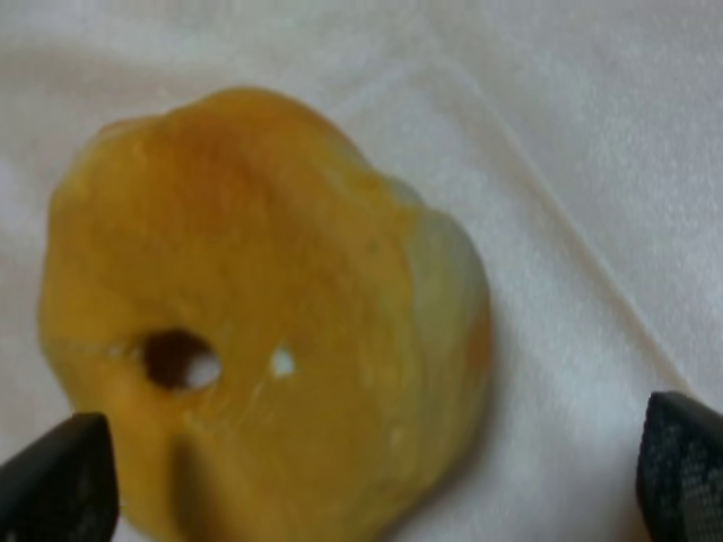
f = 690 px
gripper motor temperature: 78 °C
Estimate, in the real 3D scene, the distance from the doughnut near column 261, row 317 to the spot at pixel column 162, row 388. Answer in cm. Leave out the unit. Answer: 4.2
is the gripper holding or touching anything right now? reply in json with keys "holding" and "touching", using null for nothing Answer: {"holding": null, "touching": null}
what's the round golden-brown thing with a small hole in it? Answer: a bagel or doughnut
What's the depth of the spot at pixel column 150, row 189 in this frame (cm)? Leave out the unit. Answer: 13.6
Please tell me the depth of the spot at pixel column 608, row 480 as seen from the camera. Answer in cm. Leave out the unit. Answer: 17.8
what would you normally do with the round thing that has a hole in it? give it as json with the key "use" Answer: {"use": "eating"}
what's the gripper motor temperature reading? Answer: the gripper motor is at 78 °C.
